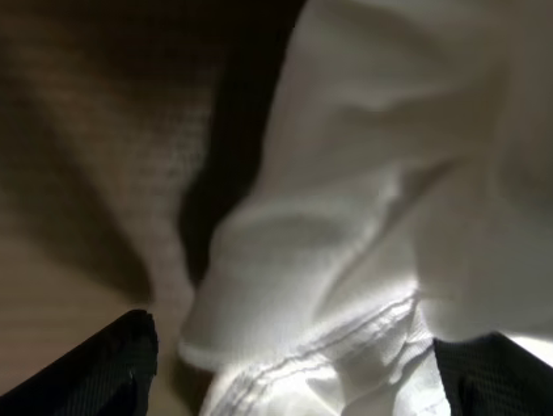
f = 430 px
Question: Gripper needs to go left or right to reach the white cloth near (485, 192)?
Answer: right

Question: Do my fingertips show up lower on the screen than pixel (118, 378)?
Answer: no

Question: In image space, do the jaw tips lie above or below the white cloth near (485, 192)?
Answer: below

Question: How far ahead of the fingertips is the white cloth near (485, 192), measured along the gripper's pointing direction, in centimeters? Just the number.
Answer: 0.9

